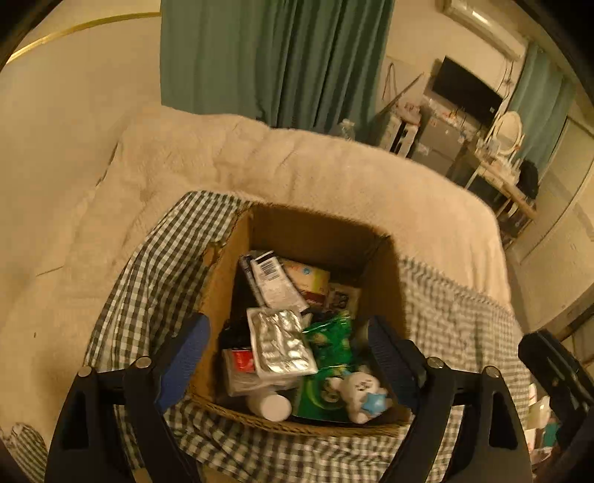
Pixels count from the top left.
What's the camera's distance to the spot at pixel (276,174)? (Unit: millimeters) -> Roughly 531 millimeters.
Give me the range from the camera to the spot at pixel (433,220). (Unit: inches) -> Approximately 20.5 inches.
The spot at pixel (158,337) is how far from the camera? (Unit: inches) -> The spot at pixel (158,337) sits about 12.1 inches away.
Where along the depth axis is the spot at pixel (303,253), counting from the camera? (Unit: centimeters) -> 38.5 centimeters or so.
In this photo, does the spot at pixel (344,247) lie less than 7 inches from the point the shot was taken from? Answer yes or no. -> no
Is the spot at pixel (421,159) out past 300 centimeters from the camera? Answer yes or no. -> no
